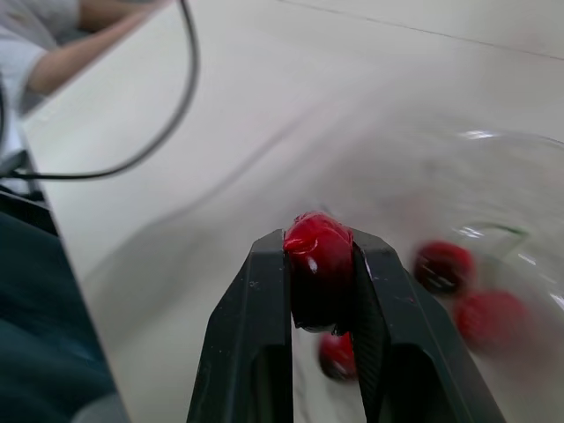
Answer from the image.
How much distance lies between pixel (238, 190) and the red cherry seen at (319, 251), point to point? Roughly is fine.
Approx. 8 inches
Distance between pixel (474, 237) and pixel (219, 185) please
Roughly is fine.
Approx. 8 inches
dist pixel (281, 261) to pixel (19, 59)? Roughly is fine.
Approx. 32 inches
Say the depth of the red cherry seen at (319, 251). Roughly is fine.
Approx. 3 inches
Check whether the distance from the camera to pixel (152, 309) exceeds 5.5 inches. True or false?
True
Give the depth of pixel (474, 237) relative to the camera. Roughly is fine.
Approx. 7 inches
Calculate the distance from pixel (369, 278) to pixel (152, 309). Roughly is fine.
Approx. 9 inches
